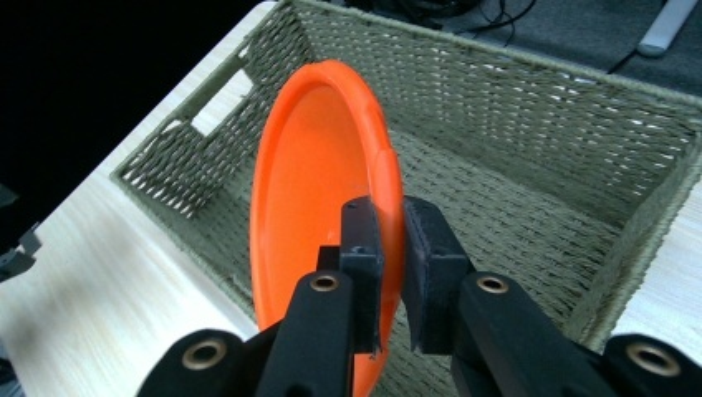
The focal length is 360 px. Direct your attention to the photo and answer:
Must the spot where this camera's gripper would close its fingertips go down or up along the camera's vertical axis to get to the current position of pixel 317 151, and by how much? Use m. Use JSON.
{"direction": "up", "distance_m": 0.033}

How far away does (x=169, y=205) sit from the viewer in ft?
1.28

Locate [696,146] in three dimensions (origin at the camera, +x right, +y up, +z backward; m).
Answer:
(0.208, 0.031, -0.215)

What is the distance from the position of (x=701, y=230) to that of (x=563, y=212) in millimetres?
94

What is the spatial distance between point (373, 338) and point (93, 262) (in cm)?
51.0

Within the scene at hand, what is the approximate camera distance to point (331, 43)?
1.286ft

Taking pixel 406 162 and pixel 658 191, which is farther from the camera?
pixel 406 162

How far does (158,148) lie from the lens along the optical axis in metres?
0.35

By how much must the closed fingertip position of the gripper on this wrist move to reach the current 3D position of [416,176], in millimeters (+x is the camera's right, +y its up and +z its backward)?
(59, 29, -257)

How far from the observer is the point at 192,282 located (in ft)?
1.31

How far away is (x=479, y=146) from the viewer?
363mm

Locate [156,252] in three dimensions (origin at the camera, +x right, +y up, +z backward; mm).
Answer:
(-235, -65, -434)

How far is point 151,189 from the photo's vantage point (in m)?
0.37

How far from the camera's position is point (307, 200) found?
0.699ft

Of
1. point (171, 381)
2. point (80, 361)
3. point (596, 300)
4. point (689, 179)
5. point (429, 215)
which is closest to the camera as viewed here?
point (171, 381)

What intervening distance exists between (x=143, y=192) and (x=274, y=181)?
19.5 cm

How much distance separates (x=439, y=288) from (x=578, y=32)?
5.216 feet

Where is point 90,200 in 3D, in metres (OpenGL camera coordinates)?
(-0.376, -0.004, -0.516)

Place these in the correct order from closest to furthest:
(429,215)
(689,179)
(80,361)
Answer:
(429,215) → (689,179) → (80,361)

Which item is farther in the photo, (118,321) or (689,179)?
(118,321)

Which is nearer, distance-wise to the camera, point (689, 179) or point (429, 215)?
point (429, 215)

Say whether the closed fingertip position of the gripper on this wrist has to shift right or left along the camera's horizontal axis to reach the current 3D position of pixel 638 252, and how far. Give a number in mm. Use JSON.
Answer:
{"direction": "right", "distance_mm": 144}

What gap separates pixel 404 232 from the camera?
9.2 cm

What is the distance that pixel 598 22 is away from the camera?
1.28 meters

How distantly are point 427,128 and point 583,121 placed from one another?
0.505 feet

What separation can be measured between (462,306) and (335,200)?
0.427ft

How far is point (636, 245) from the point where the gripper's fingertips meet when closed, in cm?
18.1
